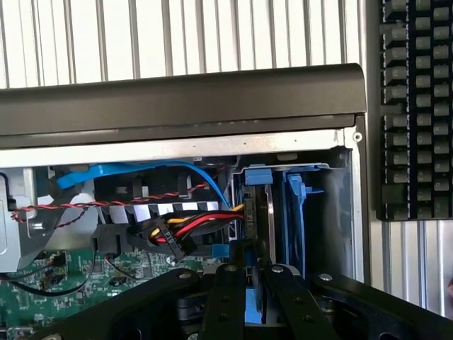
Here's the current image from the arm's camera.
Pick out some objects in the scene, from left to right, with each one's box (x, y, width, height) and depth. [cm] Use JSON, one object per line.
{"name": "green motherboard", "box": [0, 250, 218, 90], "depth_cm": 33.1}
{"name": "blue plastic drive bracket", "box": [287, 174, 19, 104], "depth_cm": 18.4}
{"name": "black keyboard", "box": [378, 0, 75, 221], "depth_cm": 27.7}

